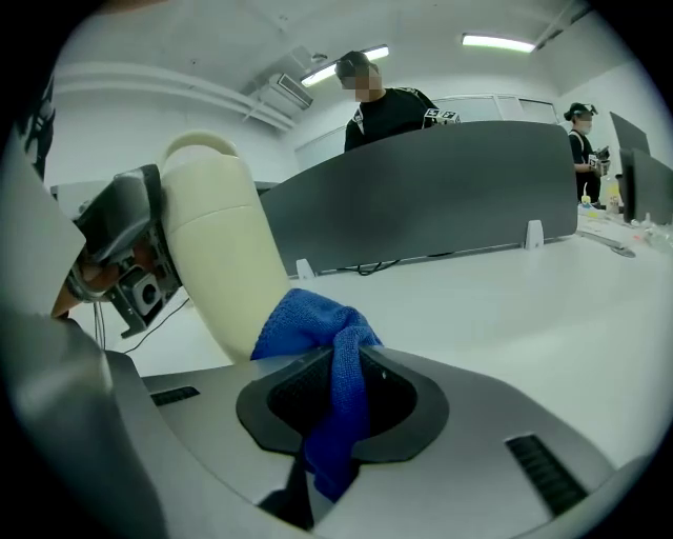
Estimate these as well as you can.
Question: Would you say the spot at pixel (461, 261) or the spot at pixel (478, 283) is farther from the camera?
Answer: The spot at pixel (461, 261)

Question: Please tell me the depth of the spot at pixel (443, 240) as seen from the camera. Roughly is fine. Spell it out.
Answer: Twelve inches

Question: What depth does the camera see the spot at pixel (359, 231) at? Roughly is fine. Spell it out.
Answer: Fourteen inches

